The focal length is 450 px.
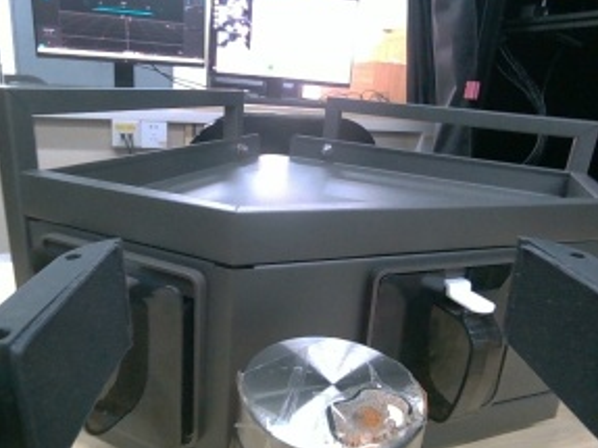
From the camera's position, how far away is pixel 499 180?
320mm

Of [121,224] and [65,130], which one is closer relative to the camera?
[121,224]

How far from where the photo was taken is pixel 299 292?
0.168 metres

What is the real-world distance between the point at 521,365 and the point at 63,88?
0.910 feet

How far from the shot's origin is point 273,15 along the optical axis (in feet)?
5.810

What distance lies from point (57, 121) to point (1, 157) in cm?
135.3

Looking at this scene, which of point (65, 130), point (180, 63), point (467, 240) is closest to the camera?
point (467, 240)

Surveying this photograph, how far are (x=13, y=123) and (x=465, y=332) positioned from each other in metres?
0.198

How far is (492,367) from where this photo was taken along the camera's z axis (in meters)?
0.187

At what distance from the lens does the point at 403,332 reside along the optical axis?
193mm

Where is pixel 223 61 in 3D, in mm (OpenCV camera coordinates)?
(-296, -637, 1764)

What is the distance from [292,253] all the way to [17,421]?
0.113 metres

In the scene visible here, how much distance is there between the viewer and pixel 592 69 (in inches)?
53.53

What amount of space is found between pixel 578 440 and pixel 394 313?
0.601 feet

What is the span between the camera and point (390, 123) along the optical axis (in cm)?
182.6

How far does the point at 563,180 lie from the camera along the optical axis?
299 millimetres

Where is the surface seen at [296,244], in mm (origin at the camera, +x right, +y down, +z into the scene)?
(-1, 8, 164)

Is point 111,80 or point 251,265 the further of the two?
point 111,80

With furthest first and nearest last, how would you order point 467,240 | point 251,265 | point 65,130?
1. point 65,130
2. point 467,240
3. point 251,265

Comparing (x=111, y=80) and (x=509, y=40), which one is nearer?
(x=509, y=40)

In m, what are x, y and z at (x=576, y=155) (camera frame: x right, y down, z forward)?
(0.210, -0.052, 0.355)

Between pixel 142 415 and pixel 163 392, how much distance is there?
1.8 centimetres

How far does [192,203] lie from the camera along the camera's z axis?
0.519ft
